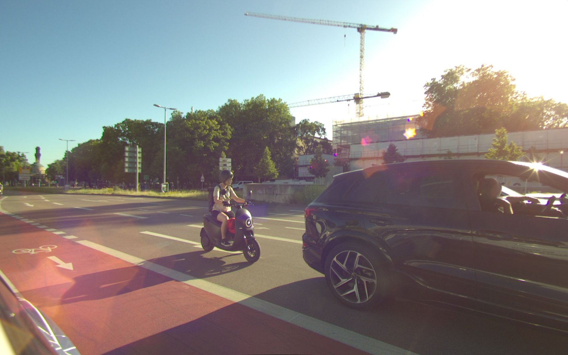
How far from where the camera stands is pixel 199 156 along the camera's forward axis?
60.9 meters

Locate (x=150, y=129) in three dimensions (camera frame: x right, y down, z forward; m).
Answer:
(-33.19, -11.67, 75.61)

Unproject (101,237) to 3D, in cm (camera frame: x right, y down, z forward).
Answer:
(-490, 164, 811)

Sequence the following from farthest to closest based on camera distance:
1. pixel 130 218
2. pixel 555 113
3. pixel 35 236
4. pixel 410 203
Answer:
pixel 555 113
pixel 130 218
pixel 35 236
pixel 410 203

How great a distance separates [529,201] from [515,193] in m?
0.18

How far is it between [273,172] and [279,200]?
2402cm

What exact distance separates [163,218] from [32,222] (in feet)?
15.3

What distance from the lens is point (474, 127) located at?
4777 cm

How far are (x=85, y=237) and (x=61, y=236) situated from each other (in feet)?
2.39

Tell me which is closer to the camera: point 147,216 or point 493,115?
point 147,216

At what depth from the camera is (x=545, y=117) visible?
52.8 m

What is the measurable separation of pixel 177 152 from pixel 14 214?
44791mm

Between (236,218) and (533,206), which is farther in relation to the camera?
(236,218)

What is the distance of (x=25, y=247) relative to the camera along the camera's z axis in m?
6.81

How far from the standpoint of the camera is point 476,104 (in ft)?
157

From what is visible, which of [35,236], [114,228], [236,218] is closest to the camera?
[236,218]

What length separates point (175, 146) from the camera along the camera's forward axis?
207 feet

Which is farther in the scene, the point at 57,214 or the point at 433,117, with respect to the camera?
the point at 433,117

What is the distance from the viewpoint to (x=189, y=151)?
212 feet

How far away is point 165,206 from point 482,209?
1759 cm

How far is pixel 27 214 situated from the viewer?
14673 mm

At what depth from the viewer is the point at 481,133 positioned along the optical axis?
41.7 meters

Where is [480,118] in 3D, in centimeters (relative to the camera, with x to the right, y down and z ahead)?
(3703, -1034, 5449)
